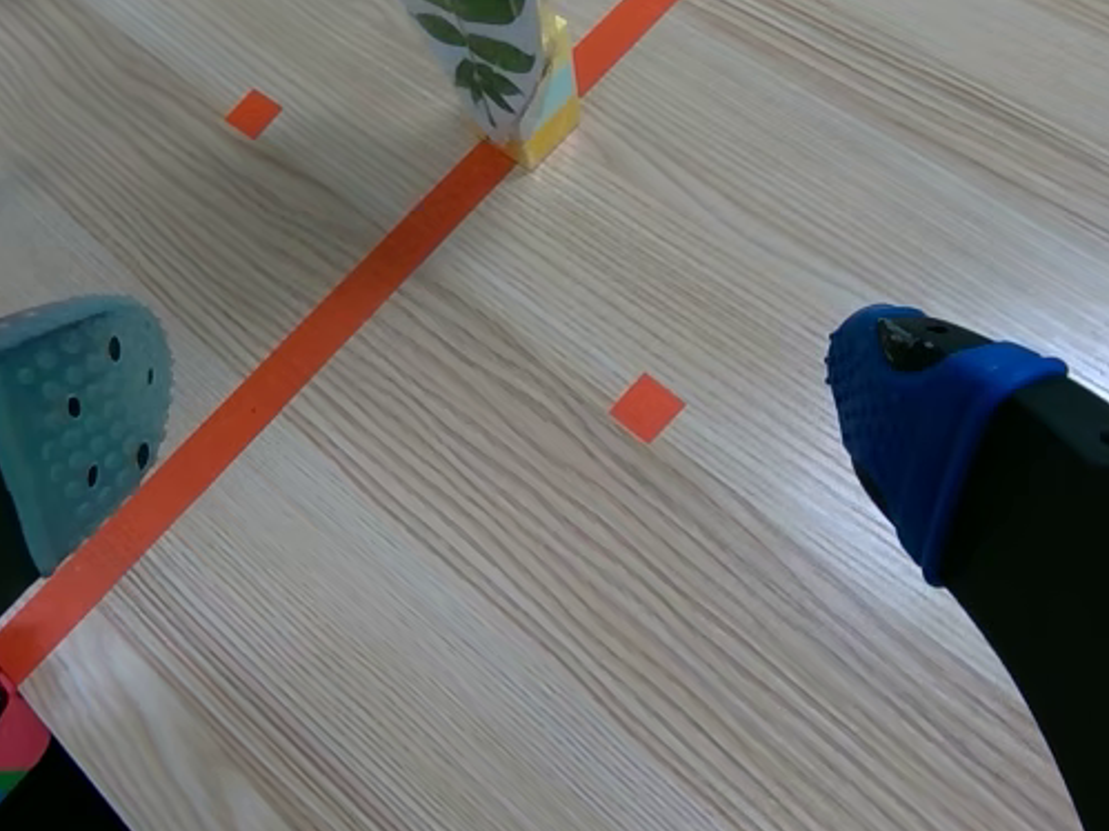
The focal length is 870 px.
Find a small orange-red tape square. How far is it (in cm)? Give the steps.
Pixel: (647, 407)
Edge pixels: (626, 428), (666, 389)
Apparent size = sqrt((666 - 626)^2 + (428 - 389)^2) = 56 px
Real size: about 2.0 cm
Depth = focal length * real size / apparent size = 870 * 2.0 / 56 = 31.1 cm
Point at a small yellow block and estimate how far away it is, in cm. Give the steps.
Pixel: (554, 112)
Edge pixels: (530, 167), (572, 47)
Apparent size = sqrt((572 - 530)^2 + (167 - 47)^2) = 127 px
Real size: about 5.1 cm
Depth = focal length * real size / apparent size = 870 * 5.1 / 127 = 34.9 cm
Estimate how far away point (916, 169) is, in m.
0.348
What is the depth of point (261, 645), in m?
0.294
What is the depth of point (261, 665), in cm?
29.1
